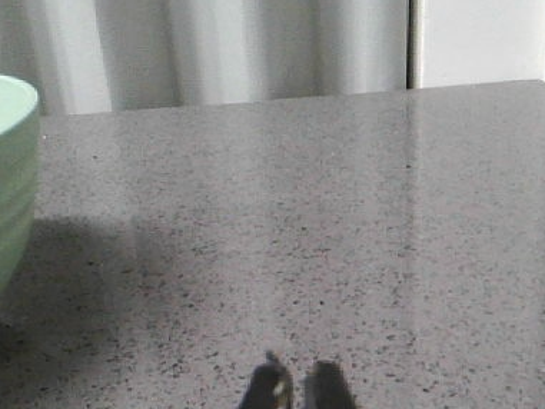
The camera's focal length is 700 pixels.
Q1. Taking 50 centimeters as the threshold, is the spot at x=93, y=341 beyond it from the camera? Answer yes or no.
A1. no

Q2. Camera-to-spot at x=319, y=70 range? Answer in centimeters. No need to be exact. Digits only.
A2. 66

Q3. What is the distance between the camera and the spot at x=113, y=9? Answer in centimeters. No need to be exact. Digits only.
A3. 61

